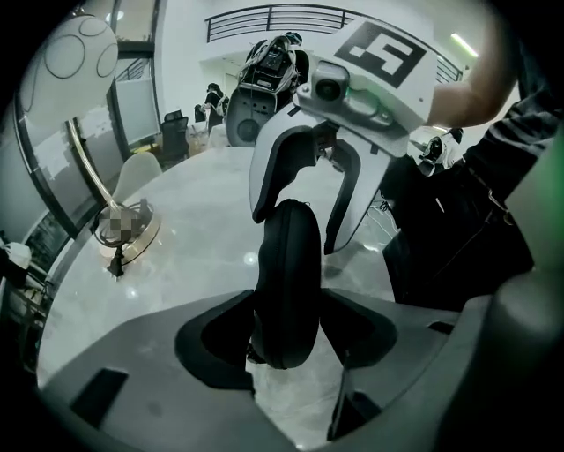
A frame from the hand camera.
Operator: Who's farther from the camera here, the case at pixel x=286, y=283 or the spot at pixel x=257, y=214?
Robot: the spot at pixel x=257, y=214
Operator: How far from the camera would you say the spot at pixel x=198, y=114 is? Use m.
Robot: around 2.009 m
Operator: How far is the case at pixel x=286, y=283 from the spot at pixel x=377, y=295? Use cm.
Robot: around 16.4 cm
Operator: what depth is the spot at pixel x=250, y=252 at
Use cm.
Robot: around 19.1 cm
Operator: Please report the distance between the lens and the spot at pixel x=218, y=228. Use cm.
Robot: around 21.5 cm
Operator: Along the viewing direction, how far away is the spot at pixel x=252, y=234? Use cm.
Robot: around 21.3 cm
